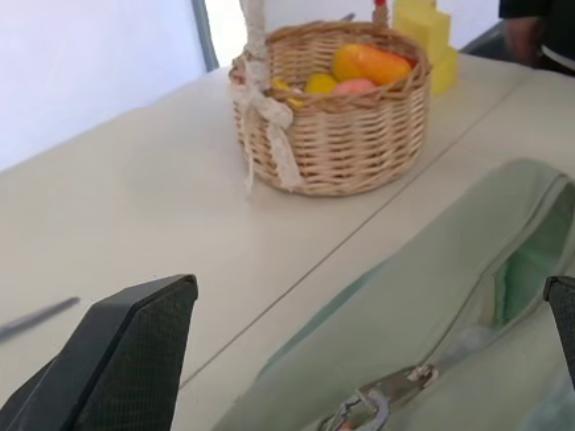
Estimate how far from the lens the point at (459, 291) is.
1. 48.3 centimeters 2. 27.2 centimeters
2

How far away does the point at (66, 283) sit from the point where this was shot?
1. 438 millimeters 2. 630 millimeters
1

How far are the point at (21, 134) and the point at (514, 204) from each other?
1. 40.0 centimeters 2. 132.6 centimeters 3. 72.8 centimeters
3

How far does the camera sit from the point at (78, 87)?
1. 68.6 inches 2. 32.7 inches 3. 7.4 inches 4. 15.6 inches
2

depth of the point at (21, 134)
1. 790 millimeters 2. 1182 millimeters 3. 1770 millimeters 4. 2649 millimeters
1

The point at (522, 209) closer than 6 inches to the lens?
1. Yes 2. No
2

